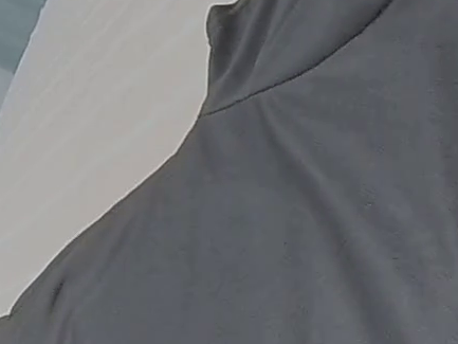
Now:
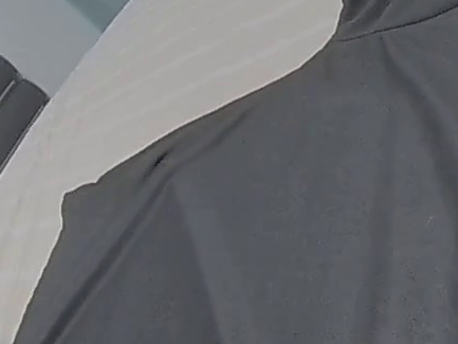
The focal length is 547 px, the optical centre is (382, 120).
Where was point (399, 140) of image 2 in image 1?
[308, 276]
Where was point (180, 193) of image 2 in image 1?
[85, 338]
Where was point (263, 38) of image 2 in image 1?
[140, 101]
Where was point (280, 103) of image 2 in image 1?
[164, 206]
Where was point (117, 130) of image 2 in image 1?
[24, 234]
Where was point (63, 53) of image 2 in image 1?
out of view
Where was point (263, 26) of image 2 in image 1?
[139, 84]
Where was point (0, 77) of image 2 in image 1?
out of view
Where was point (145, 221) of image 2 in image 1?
out of view
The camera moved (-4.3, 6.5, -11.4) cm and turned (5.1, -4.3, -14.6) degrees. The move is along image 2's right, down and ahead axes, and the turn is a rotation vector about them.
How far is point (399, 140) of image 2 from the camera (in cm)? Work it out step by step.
Same point in image 1: (308, 276)
Lens distortion: small
With the camera's turn undone = (308, 276) rotated by (-5.1, 4.3, 14.6) degrees = (304, 309)
Disparity in y = 309 − 140 = 169 px
Pixels from centre = 309 − 120 = 189 px
Depth = (focal length × move down − pixels from centre × move ahead) / disparity = (547 × 6.5 − 189 × (-11.4)) / 169 = (3555.5 − (-2154.6)) / 169 = 5710.1 / 169 = 33.8 cm
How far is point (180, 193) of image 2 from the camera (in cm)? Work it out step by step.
Same point in image 1: (85, 338)
Lens distortion: too large to triangulate
Depth by eye ≈ 45.5 cm
